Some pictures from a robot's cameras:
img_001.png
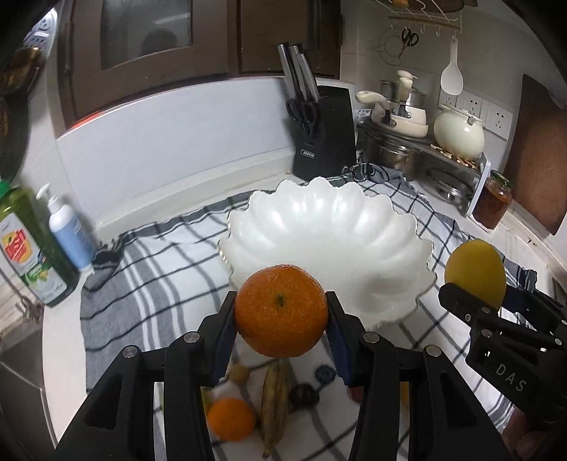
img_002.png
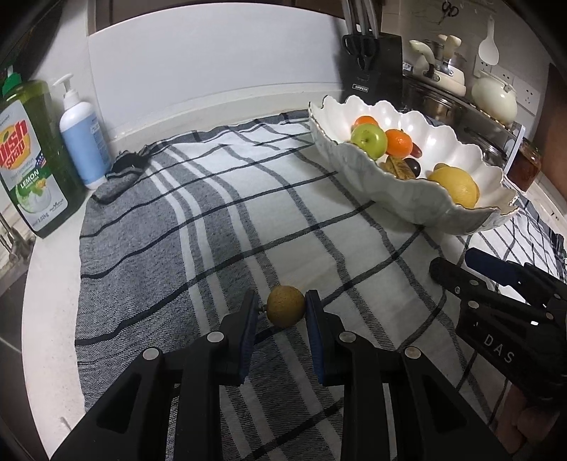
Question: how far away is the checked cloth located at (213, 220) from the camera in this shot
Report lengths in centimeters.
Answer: Around 18.9 centimetres

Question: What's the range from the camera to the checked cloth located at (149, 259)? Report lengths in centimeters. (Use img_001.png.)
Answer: Around 32.6 centimetres

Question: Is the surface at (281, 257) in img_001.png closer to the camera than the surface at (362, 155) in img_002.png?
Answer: No

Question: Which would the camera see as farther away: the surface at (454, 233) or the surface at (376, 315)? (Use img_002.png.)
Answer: The surface at (454, 233)

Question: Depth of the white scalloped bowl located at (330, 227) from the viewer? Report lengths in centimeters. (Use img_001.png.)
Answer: Around 36.7 centimetres

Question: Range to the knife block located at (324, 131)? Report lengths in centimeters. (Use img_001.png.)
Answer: Around 41.4 centimetres

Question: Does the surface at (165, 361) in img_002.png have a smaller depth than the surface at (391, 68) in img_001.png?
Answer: Yes

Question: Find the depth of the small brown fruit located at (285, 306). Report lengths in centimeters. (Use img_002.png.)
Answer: Around 11.0 centimetres

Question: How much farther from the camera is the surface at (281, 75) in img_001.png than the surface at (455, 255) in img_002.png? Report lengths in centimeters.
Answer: 28.7 centimetres

